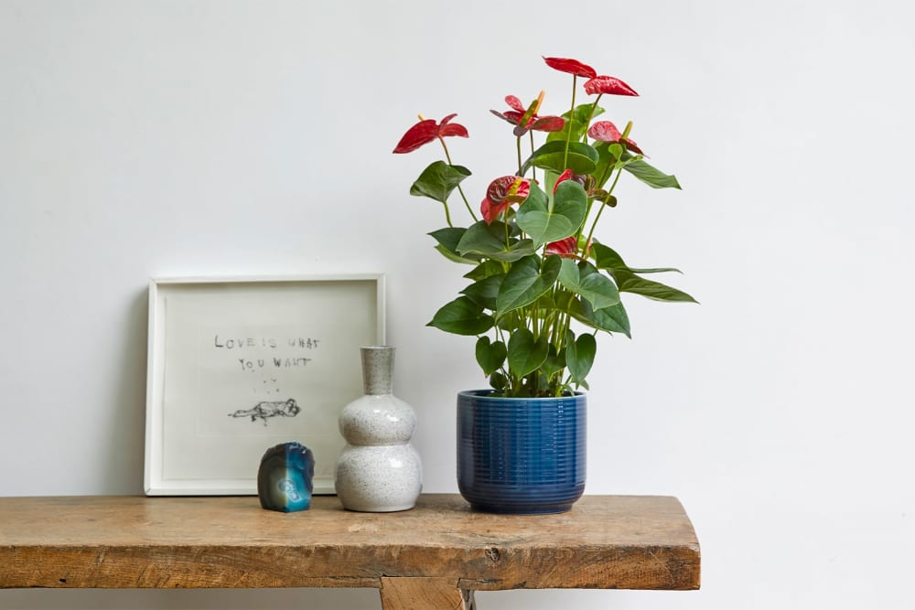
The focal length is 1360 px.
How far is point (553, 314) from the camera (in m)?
1.894
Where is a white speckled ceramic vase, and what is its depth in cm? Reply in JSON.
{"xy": [378, 443], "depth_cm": 188.1}
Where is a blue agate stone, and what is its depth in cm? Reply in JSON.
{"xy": [286, 477], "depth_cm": 188.5}
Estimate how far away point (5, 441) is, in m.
2.120
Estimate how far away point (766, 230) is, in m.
2.023
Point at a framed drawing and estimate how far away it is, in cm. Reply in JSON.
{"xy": [252, 375], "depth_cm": 206.1}
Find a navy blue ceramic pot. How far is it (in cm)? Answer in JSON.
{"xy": [521, 452], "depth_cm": 183.0}
